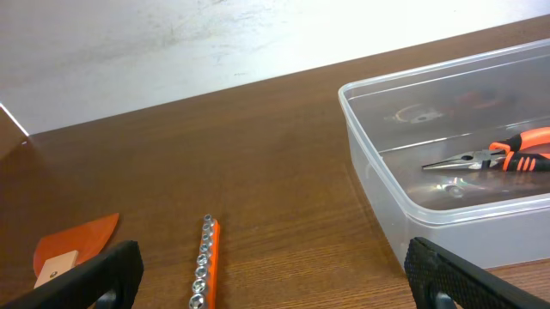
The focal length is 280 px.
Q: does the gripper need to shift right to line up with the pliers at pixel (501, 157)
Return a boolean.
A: true
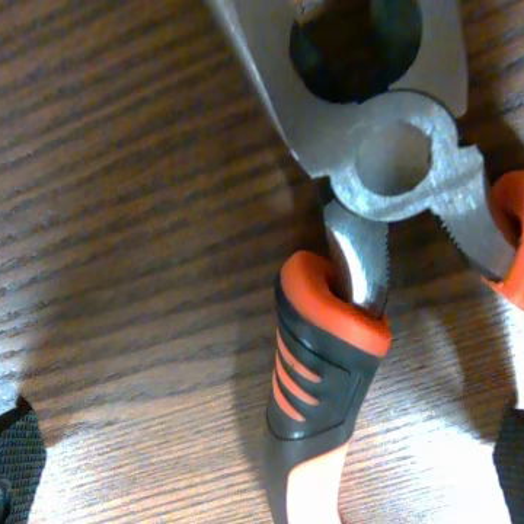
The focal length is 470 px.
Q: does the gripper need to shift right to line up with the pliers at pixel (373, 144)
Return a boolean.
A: true
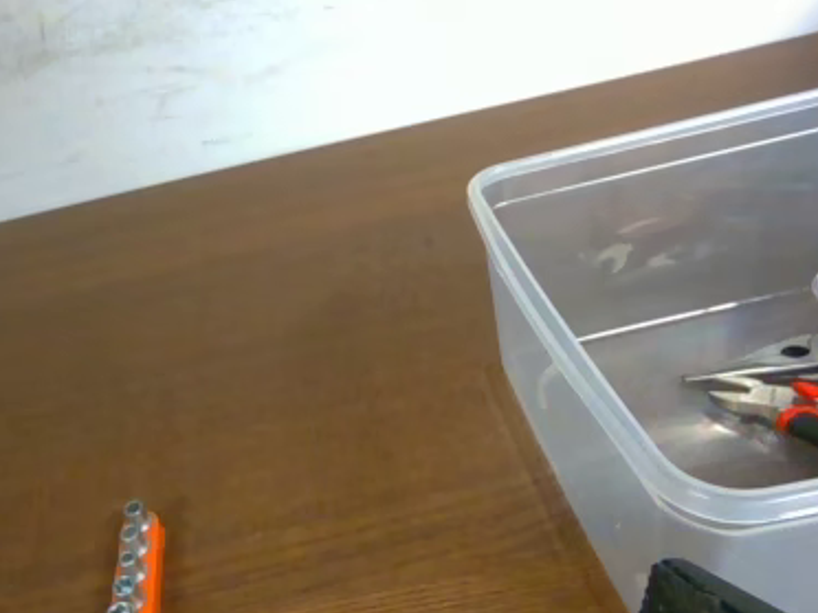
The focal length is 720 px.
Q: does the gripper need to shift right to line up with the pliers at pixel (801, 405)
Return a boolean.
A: true
